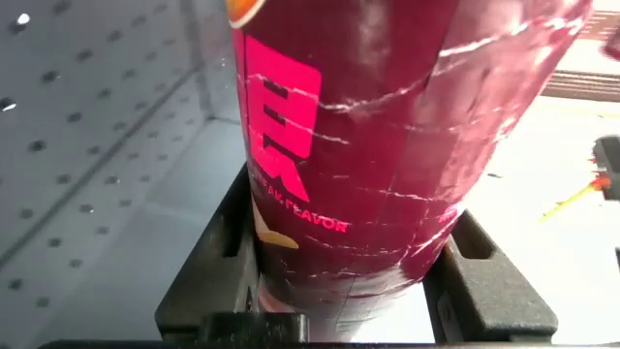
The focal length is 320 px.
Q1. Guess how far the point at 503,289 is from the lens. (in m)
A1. Estimated at 0.073 m.

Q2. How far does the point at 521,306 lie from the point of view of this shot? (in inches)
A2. Approximately 2.7 in.

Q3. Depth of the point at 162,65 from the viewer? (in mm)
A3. 207 mm, roughly.

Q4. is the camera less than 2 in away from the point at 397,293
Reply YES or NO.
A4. NO

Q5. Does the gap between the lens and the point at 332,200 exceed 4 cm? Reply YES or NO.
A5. YES

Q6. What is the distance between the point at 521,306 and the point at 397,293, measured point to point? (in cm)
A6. It's about 2.9 cm.

